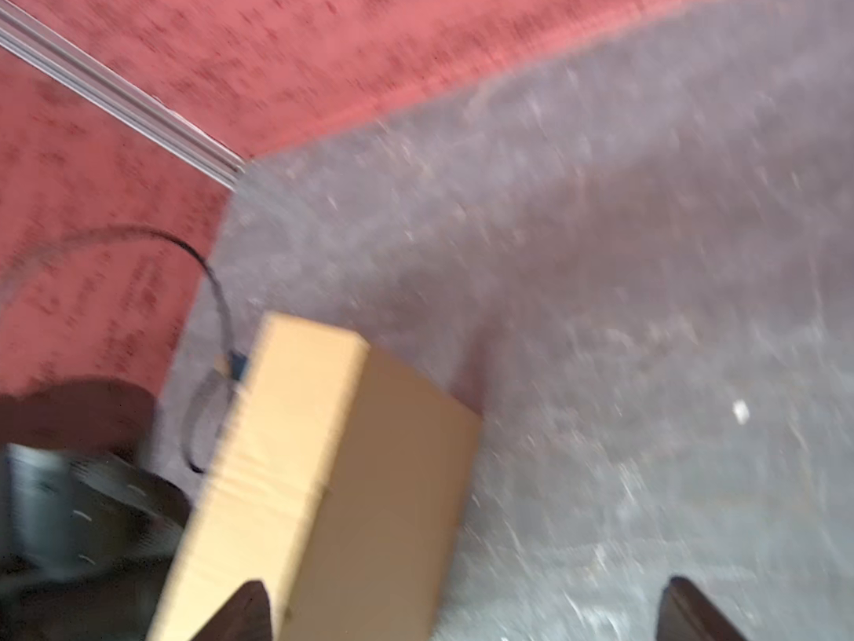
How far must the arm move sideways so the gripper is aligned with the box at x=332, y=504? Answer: 4.2 cm left
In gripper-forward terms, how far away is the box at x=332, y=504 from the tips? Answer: 7.7 cm
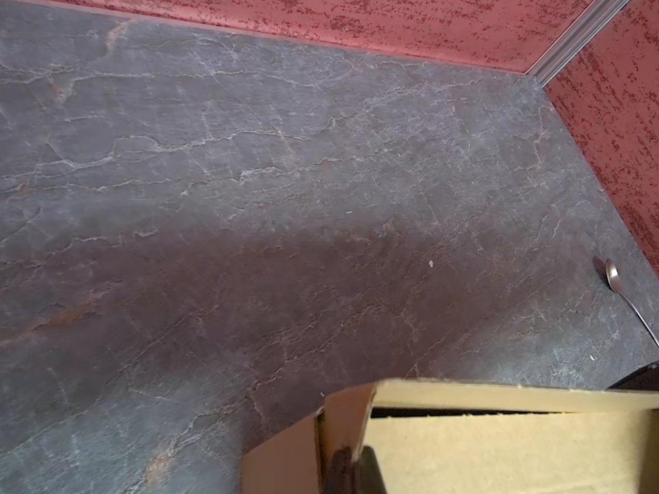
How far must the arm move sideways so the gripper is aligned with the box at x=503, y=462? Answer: 5.9 cm right
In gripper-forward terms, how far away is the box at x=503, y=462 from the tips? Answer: 2.6 cm
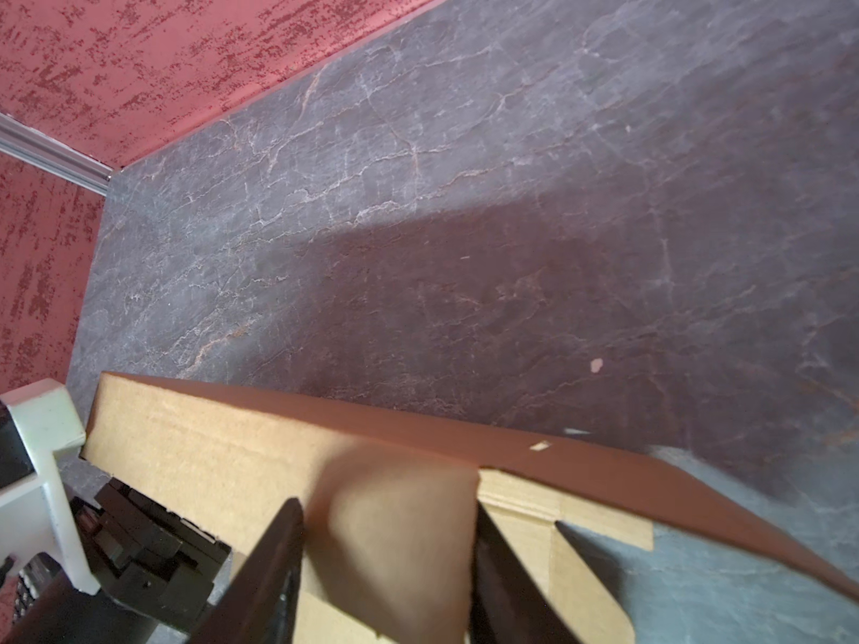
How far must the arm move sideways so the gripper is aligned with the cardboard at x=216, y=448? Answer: 5.1 cm left
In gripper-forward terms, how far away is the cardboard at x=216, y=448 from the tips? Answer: 2.6 cm
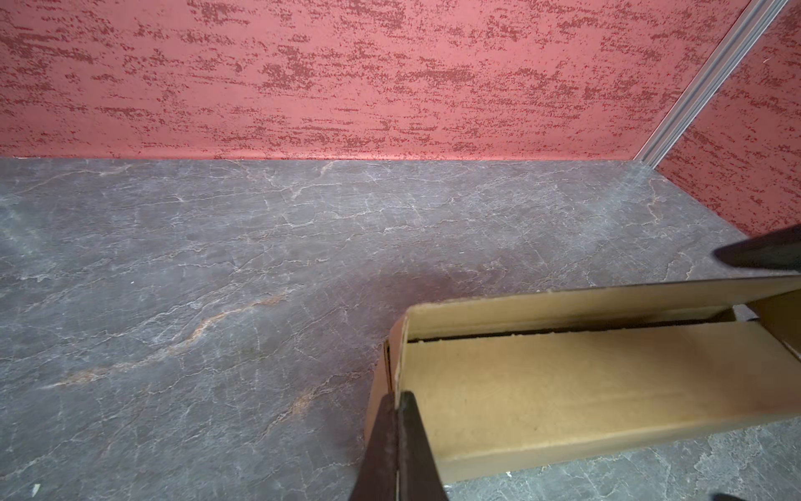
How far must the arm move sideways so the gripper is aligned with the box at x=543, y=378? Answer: 5.6 cm right
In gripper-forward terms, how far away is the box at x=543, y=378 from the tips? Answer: 1.2 cm
